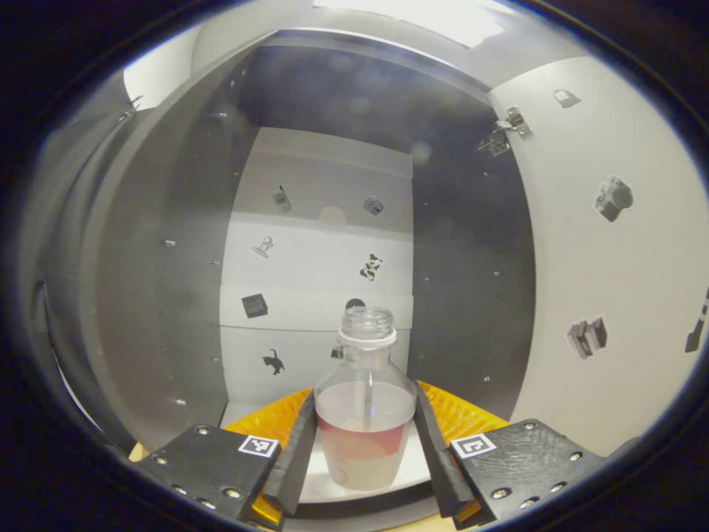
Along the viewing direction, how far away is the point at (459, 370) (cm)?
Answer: 30.6 centimetres
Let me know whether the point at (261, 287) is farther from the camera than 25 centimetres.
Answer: Yes
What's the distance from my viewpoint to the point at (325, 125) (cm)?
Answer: 40.3 centimetres
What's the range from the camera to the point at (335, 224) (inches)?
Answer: 17.3 inches
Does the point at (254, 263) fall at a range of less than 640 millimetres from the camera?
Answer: Yes
